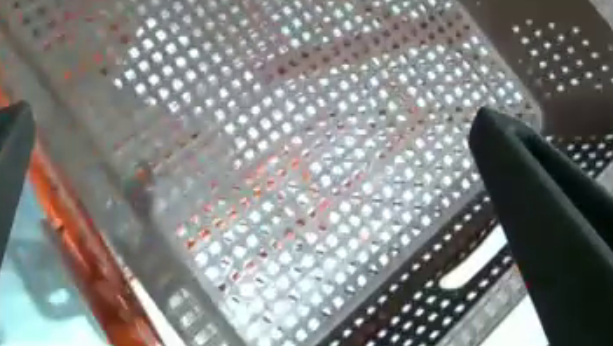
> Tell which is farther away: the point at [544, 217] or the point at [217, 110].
the point at [217, 110]
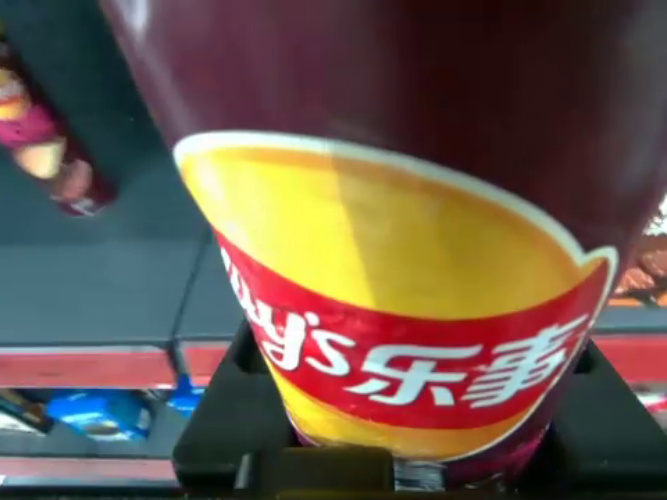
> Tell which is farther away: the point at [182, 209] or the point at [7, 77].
the point at [182, 209]
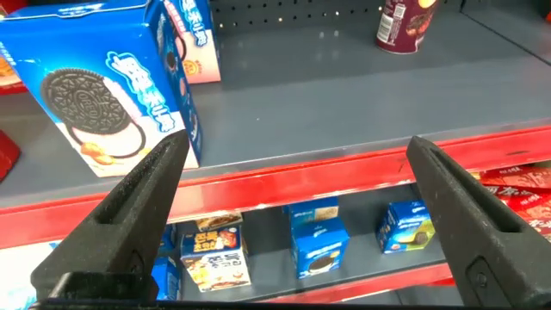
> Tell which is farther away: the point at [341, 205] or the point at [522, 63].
the point at [341, 205]
